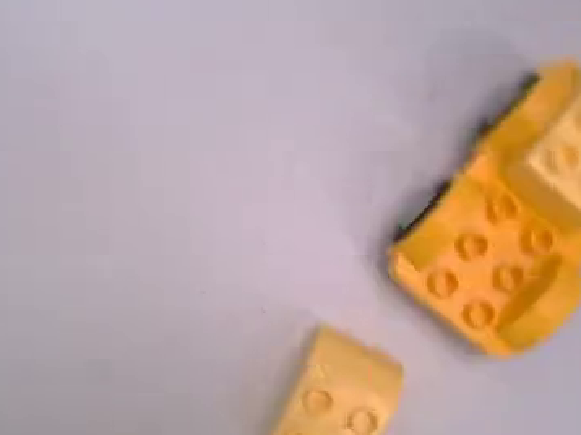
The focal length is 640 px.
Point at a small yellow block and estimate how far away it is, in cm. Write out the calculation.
Pixel: (344, 396)
Endpoints: (292, 392), (381, 431)
Size in pixels = sqrt((381 - 292)**2 + (431 - 392)**2) = 97 px
Real size ~ 3.1 cm
Depth = focal length * real size / size in pixels = 640 * 3.1 / 97 = 20.5 cm
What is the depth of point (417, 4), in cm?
23.1
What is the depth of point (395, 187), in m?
0.229
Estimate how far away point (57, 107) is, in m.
0.221
